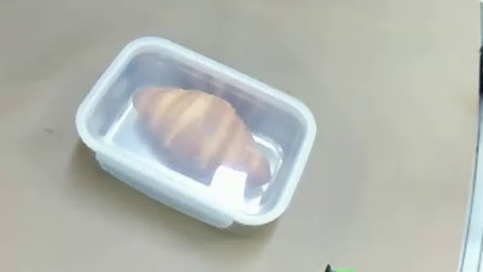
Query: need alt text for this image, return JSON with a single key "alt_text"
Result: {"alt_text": "A croissant-shaped pastry inside a clear plastic container on a plain surface, seen from above"}
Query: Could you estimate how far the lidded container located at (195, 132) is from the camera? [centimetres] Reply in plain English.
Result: Approximately 47.4cm.
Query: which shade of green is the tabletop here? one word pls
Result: Beige
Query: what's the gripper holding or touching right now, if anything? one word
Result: Nothing
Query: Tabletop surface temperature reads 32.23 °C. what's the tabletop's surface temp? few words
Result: 32.23 °C
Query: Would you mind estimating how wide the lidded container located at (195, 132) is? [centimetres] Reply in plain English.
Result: Just about 20.4cm.
